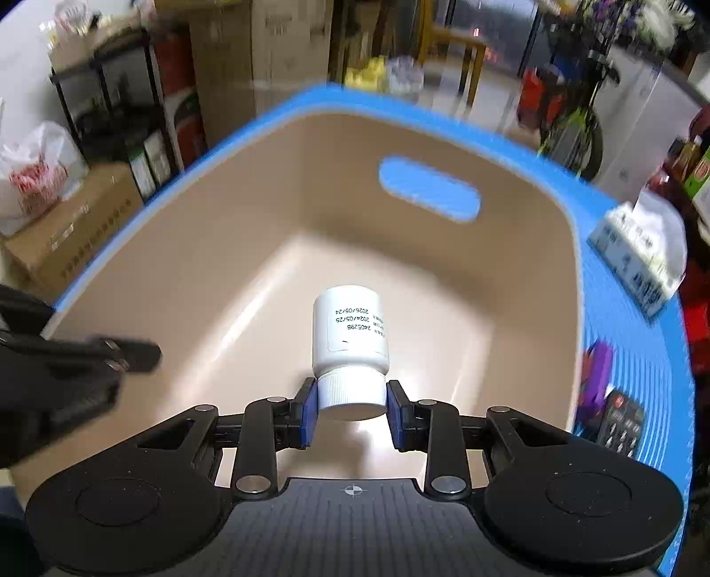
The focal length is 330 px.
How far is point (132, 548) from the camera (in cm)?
3.3
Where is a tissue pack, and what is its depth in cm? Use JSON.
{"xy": [629, 249], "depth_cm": 28.9}
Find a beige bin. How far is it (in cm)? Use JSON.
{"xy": [220, 273], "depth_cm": 21.4}
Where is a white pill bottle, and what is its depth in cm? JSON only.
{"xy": [351, 357], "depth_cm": 13.1}
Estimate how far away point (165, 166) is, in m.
0.899
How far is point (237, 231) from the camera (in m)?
0.211
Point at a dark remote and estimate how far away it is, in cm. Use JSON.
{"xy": [622, 419], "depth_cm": 18.6}
